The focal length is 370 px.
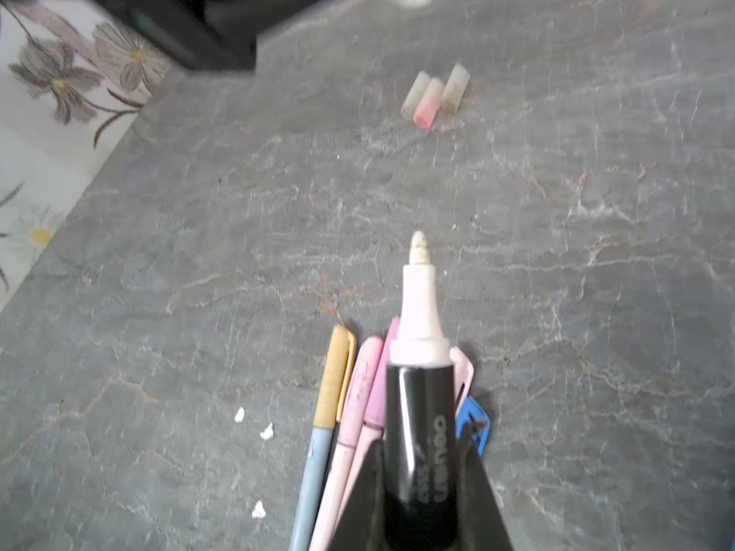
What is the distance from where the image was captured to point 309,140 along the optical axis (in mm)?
365

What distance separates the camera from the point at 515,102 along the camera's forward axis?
0.842 feet

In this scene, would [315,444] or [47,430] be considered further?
[47,430]

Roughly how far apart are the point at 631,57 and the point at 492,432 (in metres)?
0.242

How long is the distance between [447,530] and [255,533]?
0.703ft

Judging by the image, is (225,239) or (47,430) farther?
(47,430)

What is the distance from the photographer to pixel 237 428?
28.1cm

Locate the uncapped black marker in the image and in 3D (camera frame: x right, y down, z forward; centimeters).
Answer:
(418, 408), at (1.1, 2.4, 7.5)

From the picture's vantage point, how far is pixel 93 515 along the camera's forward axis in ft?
1.061

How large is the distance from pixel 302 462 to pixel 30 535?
0.263 meters

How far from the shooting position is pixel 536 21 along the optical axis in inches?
10.77

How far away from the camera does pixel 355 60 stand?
37.6 centimetres

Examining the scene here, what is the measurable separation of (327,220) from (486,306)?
15.1 cm

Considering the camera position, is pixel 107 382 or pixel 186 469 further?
pixel 107 382

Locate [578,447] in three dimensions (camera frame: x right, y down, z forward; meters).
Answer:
(0.100, 0.076, 0.169)

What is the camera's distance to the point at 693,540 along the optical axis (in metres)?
0.138

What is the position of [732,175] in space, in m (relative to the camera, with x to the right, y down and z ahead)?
(0.192, -0.049, 0.169)

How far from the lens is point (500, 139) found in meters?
0.252
